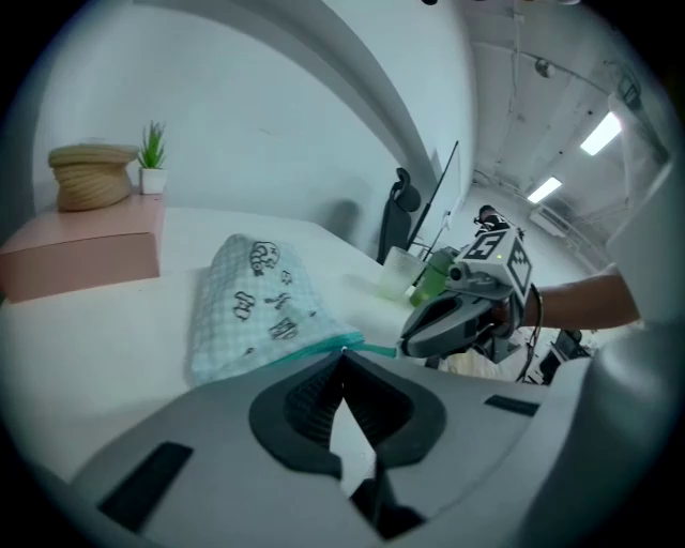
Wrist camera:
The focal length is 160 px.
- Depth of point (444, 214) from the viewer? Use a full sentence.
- Relative to the camera, point (444, 214) sits at a depth of 60.4 in.
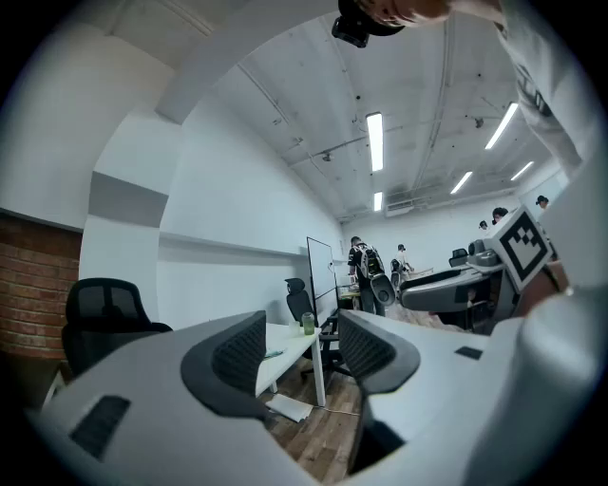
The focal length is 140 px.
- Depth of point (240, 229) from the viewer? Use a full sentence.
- Relative to the camera, point (240, 229) sits at a depth of 45.7 in.
